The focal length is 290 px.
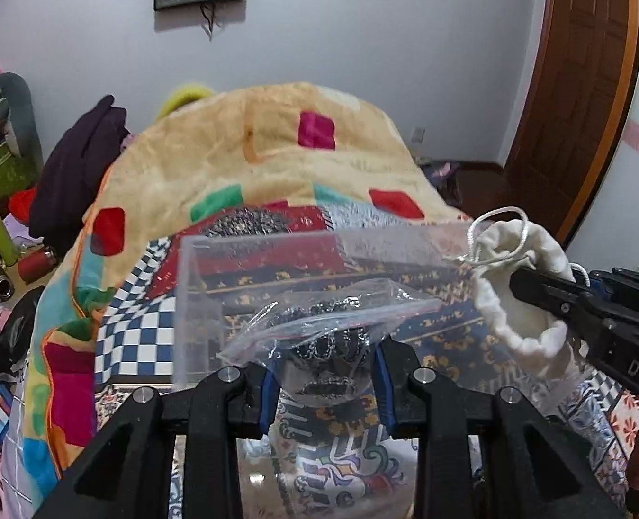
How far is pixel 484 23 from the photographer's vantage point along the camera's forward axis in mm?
1107

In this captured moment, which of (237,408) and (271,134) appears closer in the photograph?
(237,408)

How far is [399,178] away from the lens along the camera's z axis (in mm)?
590

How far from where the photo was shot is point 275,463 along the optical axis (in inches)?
5.52

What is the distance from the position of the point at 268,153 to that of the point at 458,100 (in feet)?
5.155

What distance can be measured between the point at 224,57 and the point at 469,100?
1.485 metres

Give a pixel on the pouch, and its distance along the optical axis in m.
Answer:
(495,317), 0.123 m

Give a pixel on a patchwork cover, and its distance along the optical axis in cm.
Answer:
[134, 344], 18.2 cm

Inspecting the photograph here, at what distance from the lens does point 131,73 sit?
0.917 m

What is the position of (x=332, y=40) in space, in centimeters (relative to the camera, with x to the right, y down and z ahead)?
(5.3, -103.6, 110.0)

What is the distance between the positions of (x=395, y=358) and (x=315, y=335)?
27 millimetres

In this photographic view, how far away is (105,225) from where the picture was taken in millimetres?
413

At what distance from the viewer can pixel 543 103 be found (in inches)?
52.53

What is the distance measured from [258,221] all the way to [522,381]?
0.310 m

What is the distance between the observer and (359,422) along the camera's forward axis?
16.5cm

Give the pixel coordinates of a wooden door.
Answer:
(579, 83)

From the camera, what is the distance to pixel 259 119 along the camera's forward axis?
0.538 meters

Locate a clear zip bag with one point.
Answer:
(328, 320)

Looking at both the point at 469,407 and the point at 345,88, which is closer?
the point at 469,407

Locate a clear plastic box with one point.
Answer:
(195, 301)

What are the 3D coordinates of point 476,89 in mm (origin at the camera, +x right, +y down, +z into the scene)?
(1012, -1095, 1447)

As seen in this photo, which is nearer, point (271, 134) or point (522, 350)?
point (522, 350)
